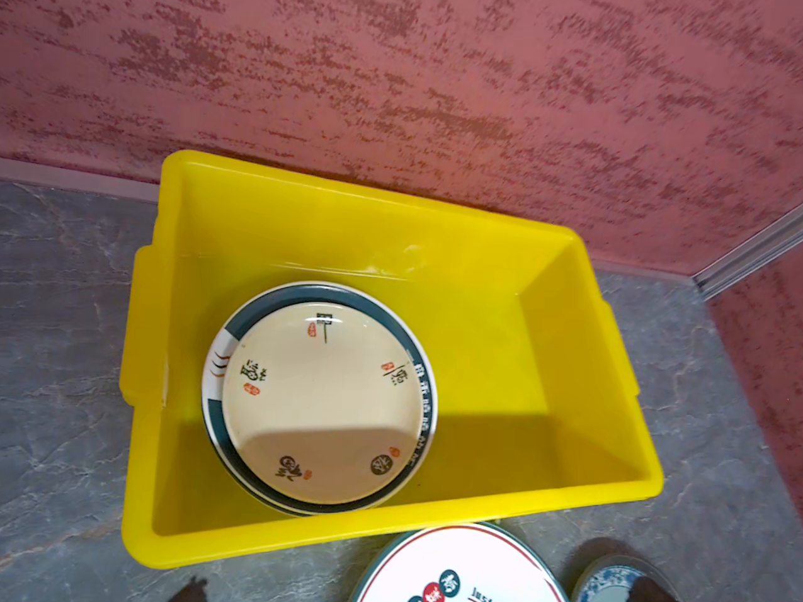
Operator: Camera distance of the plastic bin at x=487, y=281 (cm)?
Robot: 46.0 centimeters
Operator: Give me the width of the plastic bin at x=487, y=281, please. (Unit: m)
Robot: 0.239 meters
